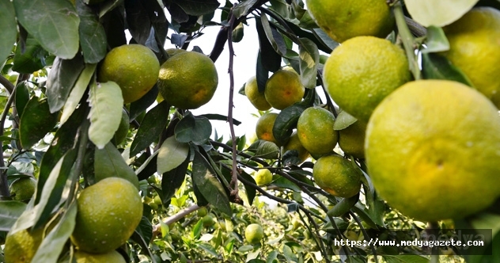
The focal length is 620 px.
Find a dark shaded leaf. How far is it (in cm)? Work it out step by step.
Pixel: (59, 146)
Edges: (35, 203), (81, 107)
Span in the image = √((81 − 35)² + (203 − 107)²) = 106 px
True span ≈ 9.6 cm
Distance = focal length × true span ÷ span in the image = 620 × 9.6 ÷ 106 = 56.2 cm
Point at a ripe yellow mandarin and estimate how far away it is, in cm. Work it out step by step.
Pixel: (365, 74)
Edges: (331, 97), (402, 49)
Span in the image = √((402 − 331)² + (97 − 49)²) = 86 px
True span ≈ 6.0 cm
Distance = focal length × true span ÷ span in the image = 620 × 6.0 ÷ 86 = 43.3 cm
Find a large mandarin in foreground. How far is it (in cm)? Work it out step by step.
Pixel: (106, 215)
Edges: (83, 250), (129, 181)
Span in the image = √((129 − 83)² + (250 − 181)²) = 83 px
True span ≈ 6.4 cm
Distance = focal length × true span ÷ span in the image = 620 × 6.4 ÷ 83 = 47.8 cm
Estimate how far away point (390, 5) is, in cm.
47.5
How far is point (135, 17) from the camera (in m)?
0.671
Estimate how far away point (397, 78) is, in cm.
43.2
